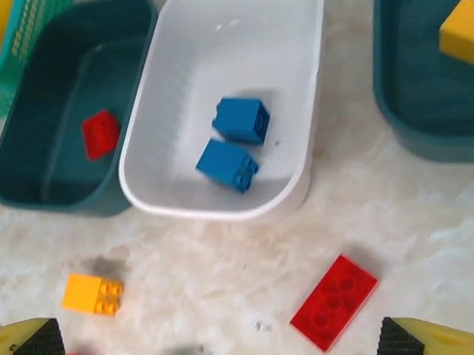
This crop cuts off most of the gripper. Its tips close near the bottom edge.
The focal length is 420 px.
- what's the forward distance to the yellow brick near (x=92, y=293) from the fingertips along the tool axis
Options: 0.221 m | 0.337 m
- 0.221 m
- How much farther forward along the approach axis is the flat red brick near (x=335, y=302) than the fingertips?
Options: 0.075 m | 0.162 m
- 0.162 m
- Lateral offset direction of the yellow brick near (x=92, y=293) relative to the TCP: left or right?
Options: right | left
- left
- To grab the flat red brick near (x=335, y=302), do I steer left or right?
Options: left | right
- right
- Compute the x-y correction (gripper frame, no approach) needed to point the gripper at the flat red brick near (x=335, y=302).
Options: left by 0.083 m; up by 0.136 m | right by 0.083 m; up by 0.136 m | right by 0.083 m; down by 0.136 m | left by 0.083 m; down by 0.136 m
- right by 0.083 m; down by 0.136 m
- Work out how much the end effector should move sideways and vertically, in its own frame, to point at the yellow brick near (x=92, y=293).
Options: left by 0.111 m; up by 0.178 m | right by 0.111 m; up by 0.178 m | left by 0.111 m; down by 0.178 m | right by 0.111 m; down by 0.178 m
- left by 0.111 m; down by 0.178 m
